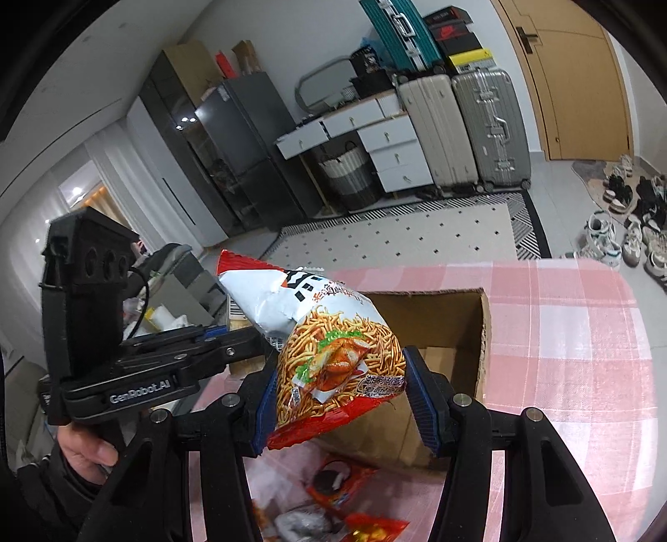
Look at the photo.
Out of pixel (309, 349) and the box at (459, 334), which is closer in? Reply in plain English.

Of pixel (309, 349) and the box at (459, 334), the one in front from the camera's view is pixel (309, 349).

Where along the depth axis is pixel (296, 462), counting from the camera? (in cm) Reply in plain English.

The camera depth at pixel (296, 462) is 29 cm.

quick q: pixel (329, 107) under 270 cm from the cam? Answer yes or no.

yes

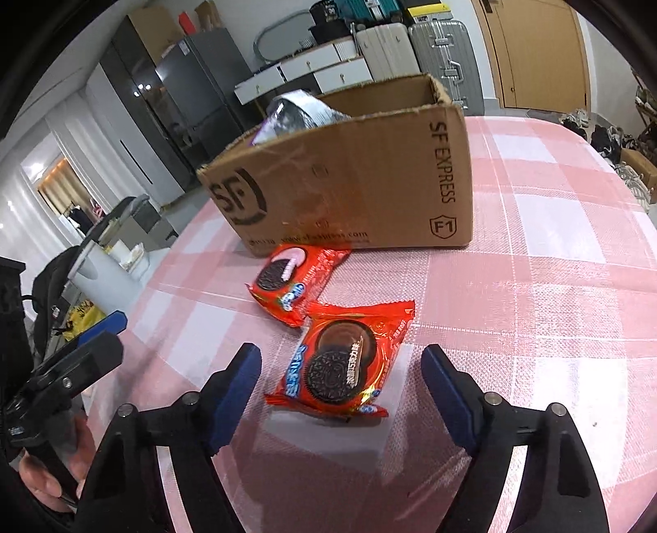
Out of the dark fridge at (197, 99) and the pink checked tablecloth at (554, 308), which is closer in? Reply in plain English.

Of the dark fridge at (197, 99) and the pink checked tablecloth at (554, 308), the one in front from the camera's view is the pink checked tablecloth.

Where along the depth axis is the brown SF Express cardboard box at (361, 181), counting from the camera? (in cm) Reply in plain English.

The camera depth at the brown SF Express cardboard box at (361, 181) is 15 cm.

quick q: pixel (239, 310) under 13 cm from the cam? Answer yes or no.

no

